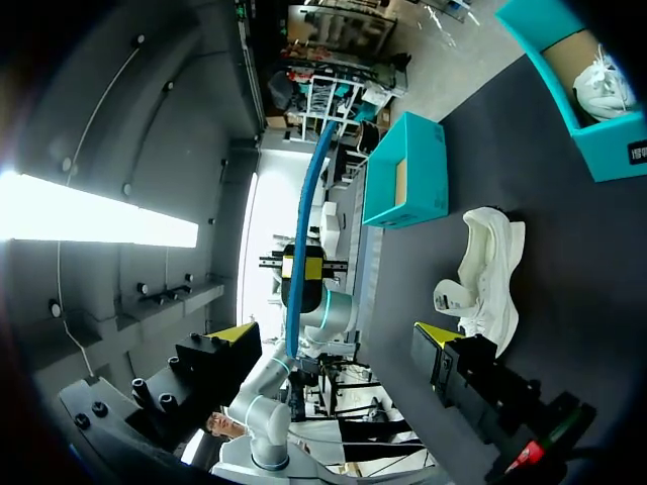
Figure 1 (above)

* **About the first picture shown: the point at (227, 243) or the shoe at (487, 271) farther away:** point at (227, 243)
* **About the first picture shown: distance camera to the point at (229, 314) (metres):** 4.64
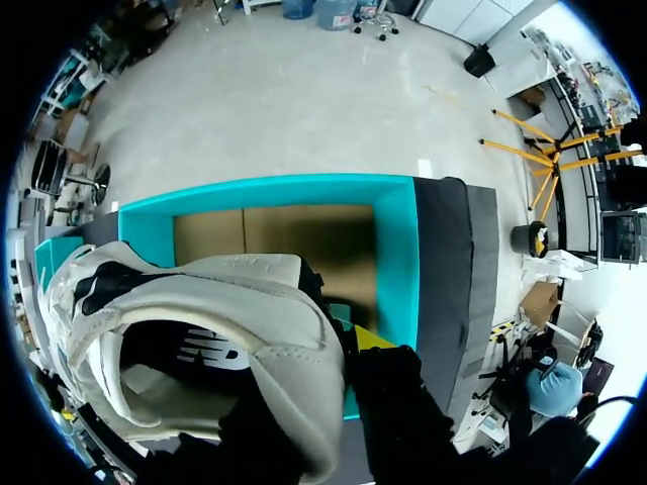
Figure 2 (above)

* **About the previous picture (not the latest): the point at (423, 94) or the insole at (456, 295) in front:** insole at (456, 295)
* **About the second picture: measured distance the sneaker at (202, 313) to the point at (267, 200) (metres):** 0.23
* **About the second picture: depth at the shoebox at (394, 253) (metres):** 0.26
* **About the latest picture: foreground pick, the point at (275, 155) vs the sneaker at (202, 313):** sneaker at (202, 313)
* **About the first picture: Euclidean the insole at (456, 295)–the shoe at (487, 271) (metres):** 0.07
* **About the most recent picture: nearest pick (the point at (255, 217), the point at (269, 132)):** point at (255, 217)
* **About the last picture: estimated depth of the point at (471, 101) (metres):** 1.18
